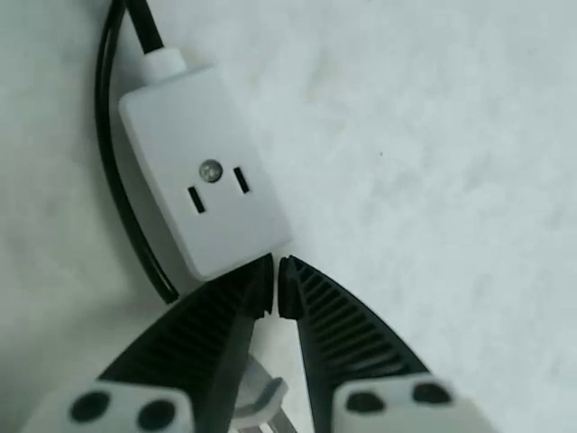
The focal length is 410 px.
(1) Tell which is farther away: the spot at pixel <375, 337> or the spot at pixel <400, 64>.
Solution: spot at pixel <400, 64>
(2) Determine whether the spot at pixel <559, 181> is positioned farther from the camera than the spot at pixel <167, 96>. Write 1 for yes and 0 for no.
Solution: 1
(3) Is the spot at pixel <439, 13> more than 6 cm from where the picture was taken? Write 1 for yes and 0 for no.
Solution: 1
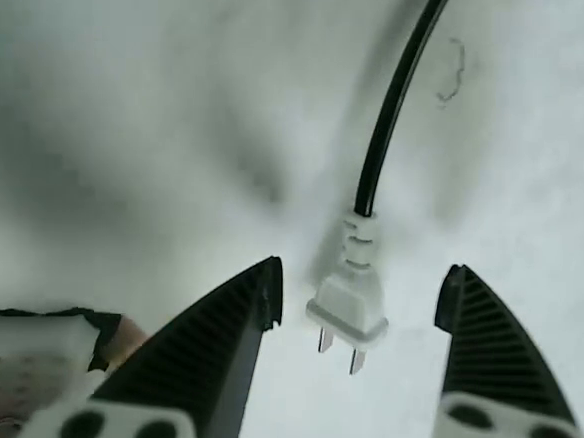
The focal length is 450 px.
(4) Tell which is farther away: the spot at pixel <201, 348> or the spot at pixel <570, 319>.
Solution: spot at pixel <570, 319>
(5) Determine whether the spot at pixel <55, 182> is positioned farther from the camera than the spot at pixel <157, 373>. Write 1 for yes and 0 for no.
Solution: 1
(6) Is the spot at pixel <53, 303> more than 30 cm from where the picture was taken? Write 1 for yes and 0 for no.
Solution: 0
